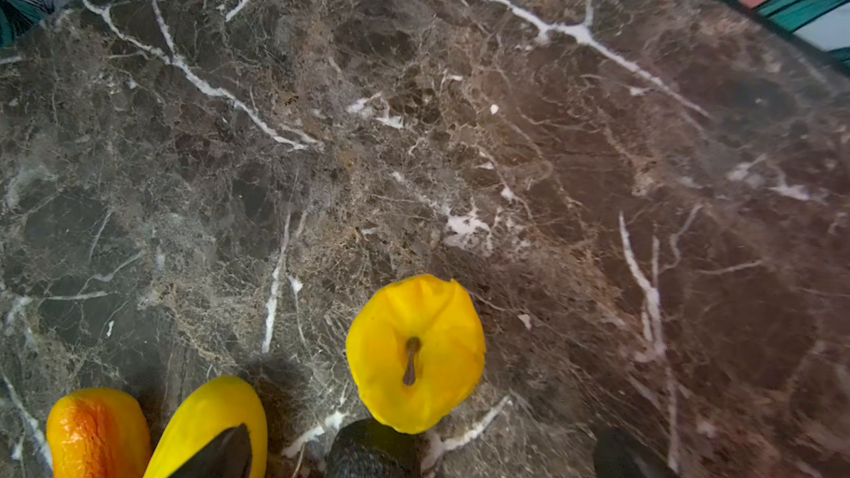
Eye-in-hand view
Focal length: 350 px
(1) Turning the picture a quarter turn counterclockwise, is the long yellow fruit @ (x=223, y=404) then below or above the bumpy yellow fruit @ (x=415, y=344)?
Solution: Below.
(2) If I rotate the picture 90 degrees clockwise, is the gripper below or above the long yellow fruit @ (x=223, y=404)?
Solution: Below.
